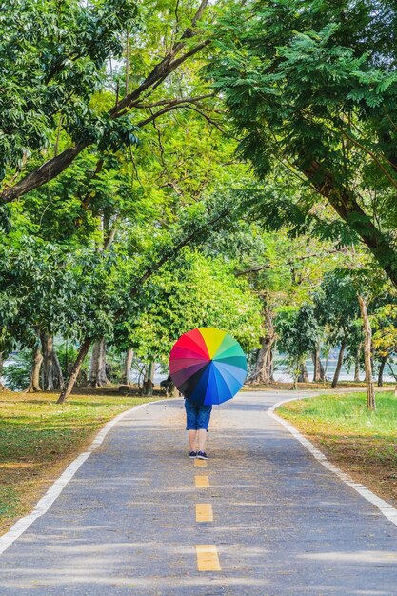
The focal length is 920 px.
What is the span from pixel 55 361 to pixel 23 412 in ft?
56.4

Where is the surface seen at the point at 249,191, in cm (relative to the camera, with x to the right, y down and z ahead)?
(79, -164, 1415)

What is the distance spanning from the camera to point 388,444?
17.7m

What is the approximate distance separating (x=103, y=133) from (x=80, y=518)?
7570 millimetres

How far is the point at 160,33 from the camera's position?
1750 centimetres

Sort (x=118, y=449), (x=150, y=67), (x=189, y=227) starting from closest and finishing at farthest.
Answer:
1. (x=118, y=449)
2. (x=150, y=67)
3. (x=189, y=227)

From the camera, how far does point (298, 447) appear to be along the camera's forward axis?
16.1 m

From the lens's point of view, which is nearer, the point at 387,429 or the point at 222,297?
the point at 387,429

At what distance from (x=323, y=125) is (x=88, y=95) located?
13.8 feet

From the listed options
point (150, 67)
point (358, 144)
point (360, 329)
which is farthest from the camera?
point (360, 329)

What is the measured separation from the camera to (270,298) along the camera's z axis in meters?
48.9

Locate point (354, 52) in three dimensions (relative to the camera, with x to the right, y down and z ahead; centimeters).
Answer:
(209, -329, 1229)

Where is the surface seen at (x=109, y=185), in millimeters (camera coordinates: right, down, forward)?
(-2264, -2854, 23188)

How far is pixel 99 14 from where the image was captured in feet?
46.1

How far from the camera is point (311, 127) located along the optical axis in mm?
12172

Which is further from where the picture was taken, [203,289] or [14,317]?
[203,289]

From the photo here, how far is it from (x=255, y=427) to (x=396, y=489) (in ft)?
29.2

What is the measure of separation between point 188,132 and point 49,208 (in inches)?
238

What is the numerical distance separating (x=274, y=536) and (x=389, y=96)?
5.69 m

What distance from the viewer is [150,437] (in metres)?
17.5

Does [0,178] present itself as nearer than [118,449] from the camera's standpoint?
Yes

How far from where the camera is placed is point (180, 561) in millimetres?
6871

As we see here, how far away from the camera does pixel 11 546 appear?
7.42 m
